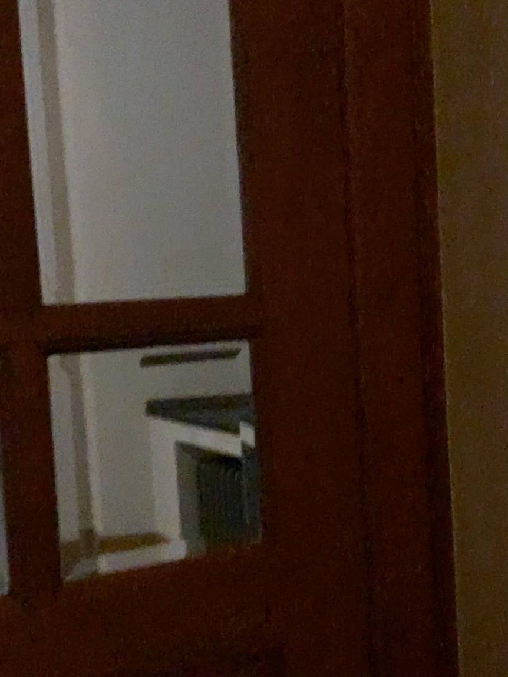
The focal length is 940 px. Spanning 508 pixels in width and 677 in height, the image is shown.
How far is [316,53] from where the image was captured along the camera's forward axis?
1411 mm

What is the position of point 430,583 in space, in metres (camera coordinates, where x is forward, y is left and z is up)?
(1.49, -0.28, -0.39)

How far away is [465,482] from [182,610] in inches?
18.8

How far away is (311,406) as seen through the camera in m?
1.41

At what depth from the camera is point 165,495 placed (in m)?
4.84

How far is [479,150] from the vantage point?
1.38 metres

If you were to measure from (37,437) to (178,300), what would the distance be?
0.26 m

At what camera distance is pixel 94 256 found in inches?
195

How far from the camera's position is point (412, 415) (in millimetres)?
1467

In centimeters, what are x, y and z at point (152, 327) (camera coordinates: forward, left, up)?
(124, 13, 1)

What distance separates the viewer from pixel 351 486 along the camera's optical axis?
4.70 feet

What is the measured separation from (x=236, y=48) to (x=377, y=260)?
0.38m

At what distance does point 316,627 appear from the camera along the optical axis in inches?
55.6

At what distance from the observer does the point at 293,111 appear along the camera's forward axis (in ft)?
4.59

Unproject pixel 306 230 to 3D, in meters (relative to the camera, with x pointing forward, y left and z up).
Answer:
(1.41, -0.08, 0.16)
